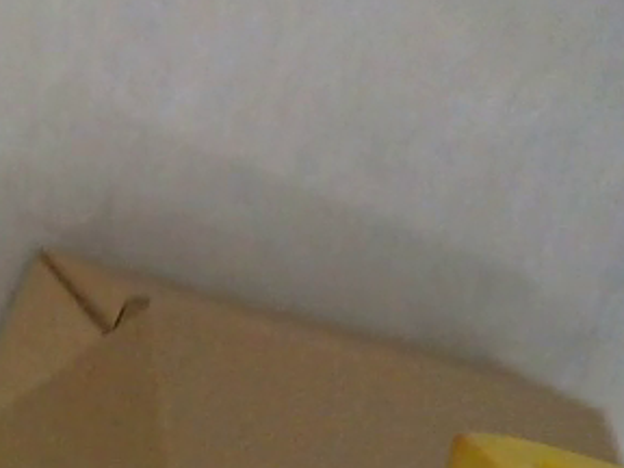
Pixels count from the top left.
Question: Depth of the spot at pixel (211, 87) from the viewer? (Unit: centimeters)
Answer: I'd estimate 20.2 cm.

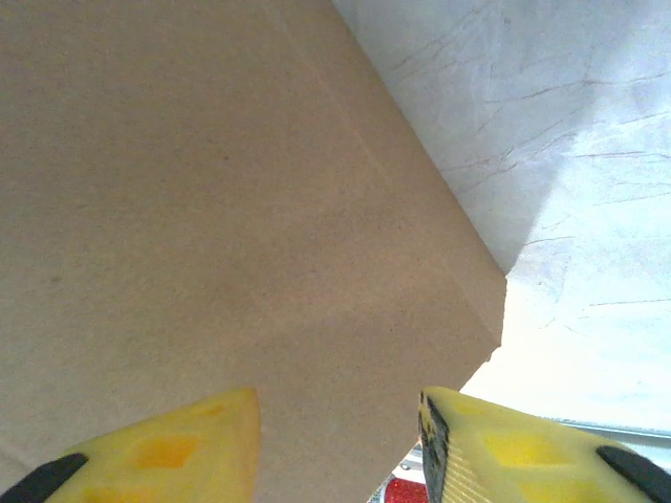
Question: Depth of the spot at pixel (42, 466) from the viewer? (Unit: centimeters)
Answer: I'd estimate 6.1 cm.

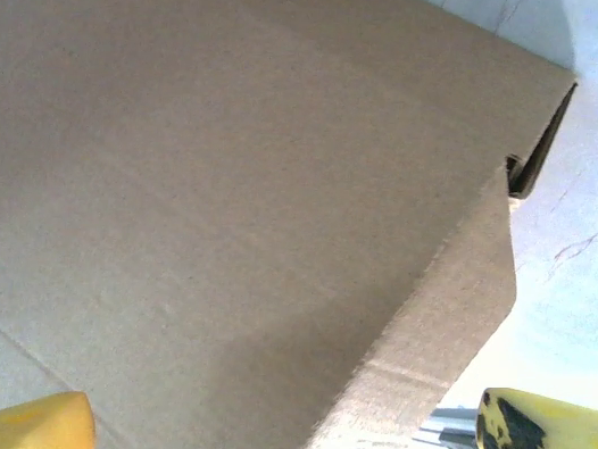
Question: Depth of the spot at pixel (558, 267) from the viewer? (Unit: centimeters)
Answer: I'd estimate 17.4 cm.

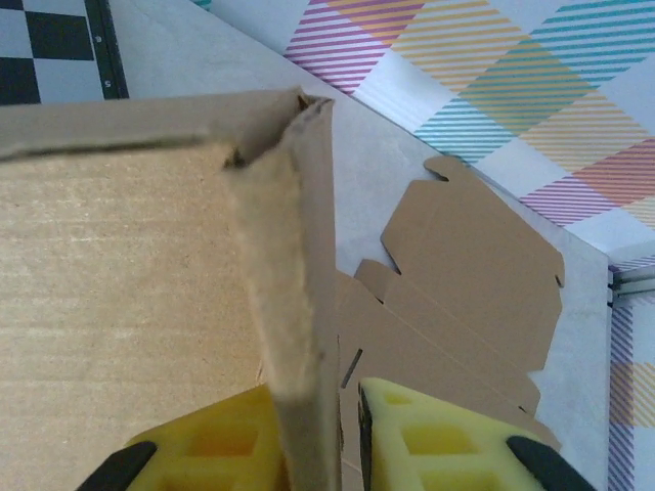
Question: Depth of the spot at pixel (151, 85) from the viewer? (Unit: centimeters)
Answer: I'd estimate 36.6 cm.

